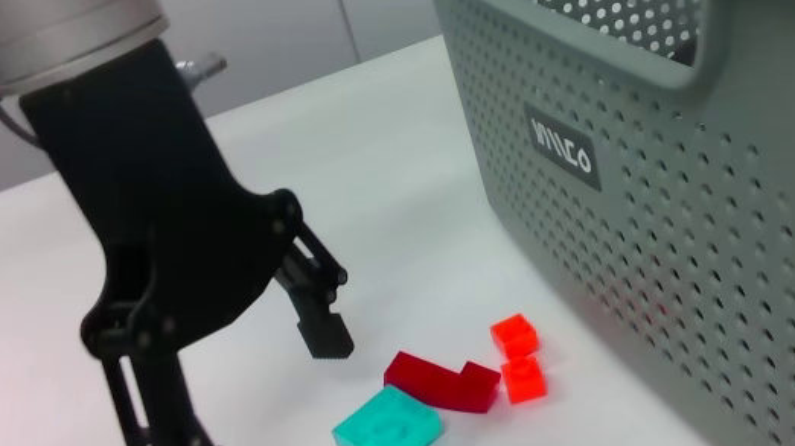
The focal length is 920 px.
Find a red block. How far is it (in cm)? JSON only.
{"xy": [514, 334], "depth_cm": 40.6}
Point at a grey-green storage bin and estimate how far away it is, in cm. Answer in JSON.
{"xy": [747, 212], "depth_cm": 25.0}
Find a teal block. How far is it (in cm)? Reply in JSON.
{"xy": [392, 428], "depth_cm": 36.7}
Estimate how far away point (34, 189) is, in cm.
66.5
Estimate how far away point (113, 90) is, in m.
0.275
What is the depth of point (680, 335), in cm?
31.4
